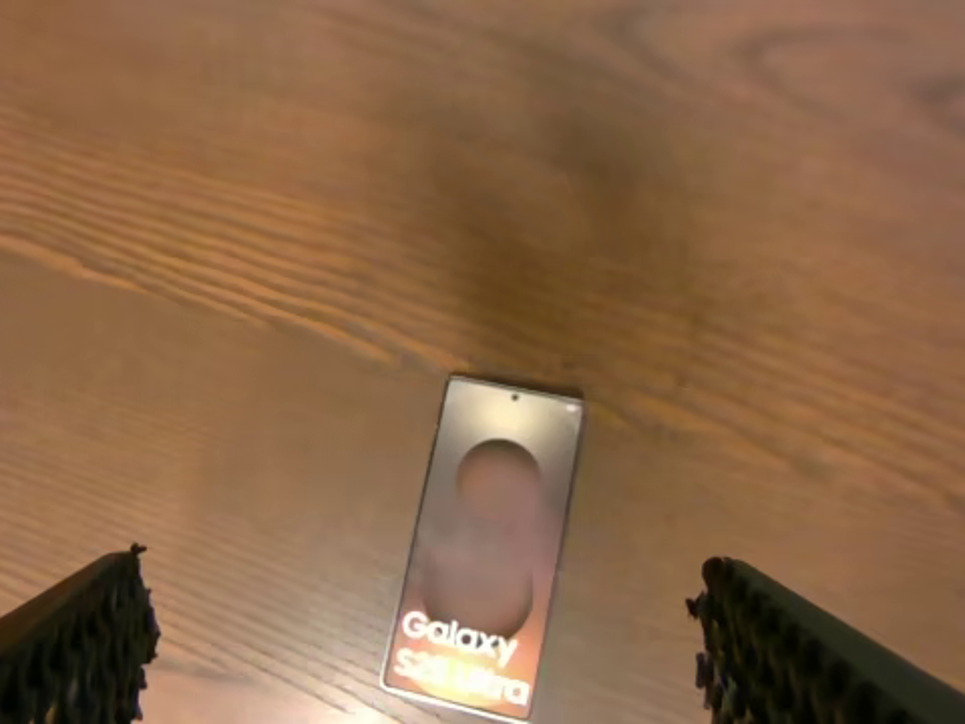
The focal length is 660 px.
how do i move the hand so it points straight at the phone at 469,626, left/right and up/down
Use mm. No need to be exact. Number only. Count right and up as positive. Answer: 14, -193
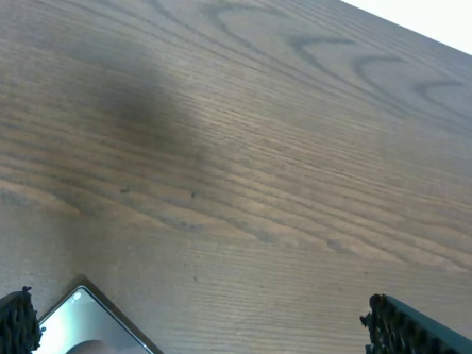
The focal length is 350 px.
how do i move the hand so it points straight at the phone at 96,350, left/right and up/down
Use mm. No need to be exact. Number only. Positive means right and up. Answer: -84, -145
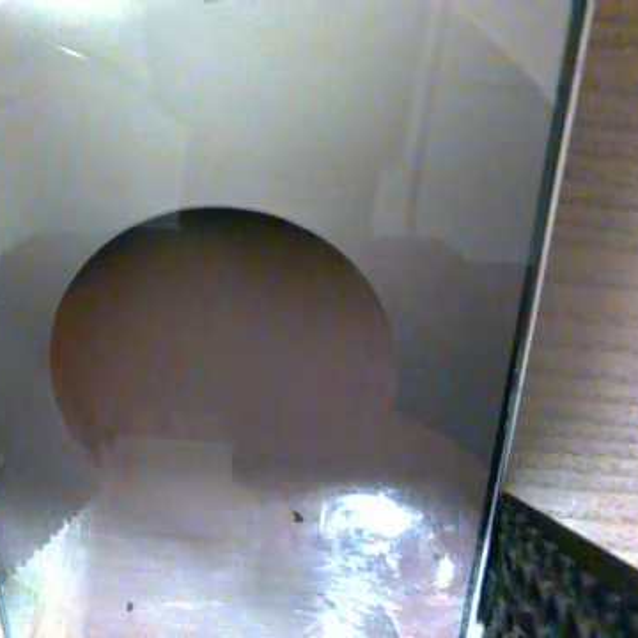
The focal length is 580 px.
how do i move the hand so it points straight at the phone at 225,186, left/right and up/down
Use mm. No need to be exact. Number only. Positive means right and up. Answer: 0, 56
